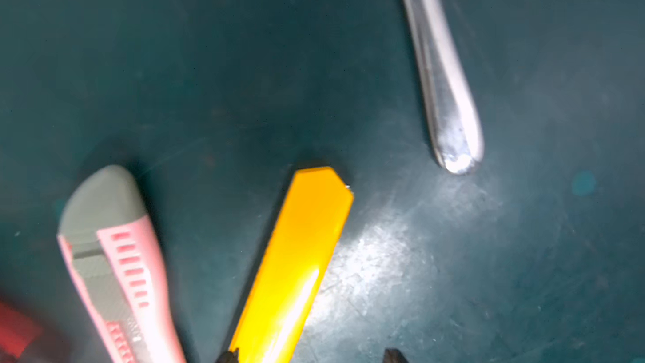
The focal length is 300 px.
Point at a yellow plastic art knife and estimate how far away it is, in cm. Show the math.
Pixel: (319, 198)
Opposite edges: (246, 303), (305, 321)
Apparent size = √((305 - 246)² + (321 - 303)²) = 62 px
Real size ≈ 2.6 cm
Depth = focal length · real size / apparent size = 300 · 2.6 / 62 = 12.6 cm
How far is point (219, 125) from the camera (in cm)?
11.6
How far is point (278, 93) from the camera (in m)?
0.11
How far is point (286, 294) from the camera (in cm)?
12.3
